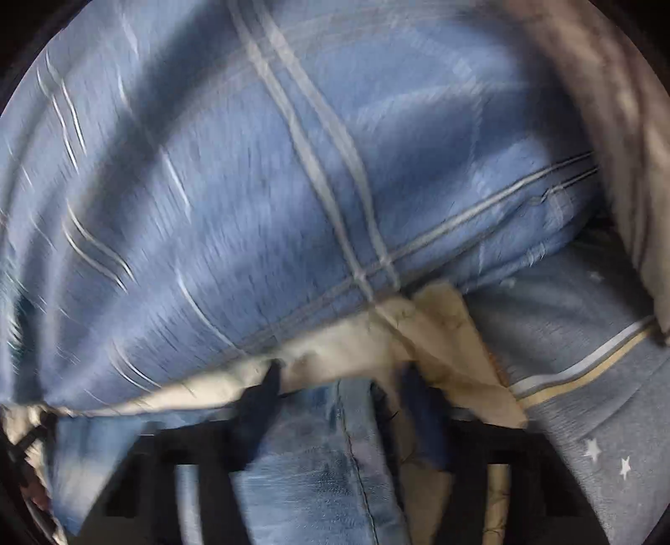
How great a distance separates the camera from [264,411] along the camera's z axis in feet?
0.279

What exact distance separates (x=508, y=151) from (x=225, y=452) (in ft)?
0.595

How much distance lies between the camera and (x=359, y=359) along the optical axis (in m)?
0.133

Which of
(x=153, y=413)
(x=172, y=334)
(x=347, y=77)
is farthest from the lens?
(x=153, y=413)

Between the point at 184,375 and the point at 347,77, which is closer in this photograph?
the point at 347,77

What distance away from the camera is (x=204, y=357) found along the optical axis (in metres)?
0.113

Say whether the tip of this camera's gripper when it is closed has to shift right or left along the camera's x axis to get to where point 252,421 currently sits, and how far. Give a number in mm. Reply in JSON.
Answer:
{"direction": "left", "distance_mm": 31}

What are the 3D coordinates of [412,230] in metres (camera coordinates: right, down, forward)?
(0.033, -0.029, 0.111)

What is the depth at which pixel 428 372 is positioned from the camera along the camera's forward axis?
0.118 metres

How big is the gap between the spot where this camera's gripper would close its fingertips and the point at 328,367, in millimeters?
8

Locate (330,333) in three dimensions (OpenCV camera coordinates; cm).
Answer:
(-0.5, 1.9, 12.6)

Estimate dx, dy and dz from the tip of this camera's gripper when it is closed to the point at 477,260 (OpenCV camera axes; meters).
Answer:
(0.079, -0.057, 0.005)

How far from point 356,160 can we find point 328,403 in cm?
11.1

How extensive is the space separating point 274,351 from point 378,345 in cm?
5.4

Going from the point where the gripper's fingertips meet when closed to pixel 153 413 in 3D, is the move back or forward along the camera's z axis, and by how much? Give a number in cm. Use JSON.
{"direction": "forward", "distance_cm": 2.2}

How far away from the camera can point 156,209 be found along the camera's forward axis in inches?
4.28

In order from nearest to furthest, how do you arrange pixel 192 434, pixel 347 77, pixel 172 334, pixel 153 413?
pixel 192 434 → pixel 347 77 → pixel 172 334 → pixel 153 413

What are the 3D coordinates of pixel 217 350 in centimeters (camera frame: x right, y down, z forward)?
(-5.9, 2.6, 11.2)

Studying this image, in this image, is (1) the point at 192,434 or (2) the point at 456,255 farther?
(2) the point at 456,255

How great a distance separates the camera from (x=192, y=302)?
10.6 cm

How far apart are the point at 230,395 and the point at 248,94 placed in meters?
0.163

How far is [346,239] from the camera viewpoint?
103mm

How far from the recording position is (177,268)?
0.110m

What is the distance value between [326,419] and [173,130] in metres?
0.165

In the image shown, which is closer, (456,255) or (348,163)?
(348,163)

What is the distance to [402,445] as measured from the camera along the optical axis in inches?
3.88

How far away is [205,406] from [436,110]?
8.21 inches
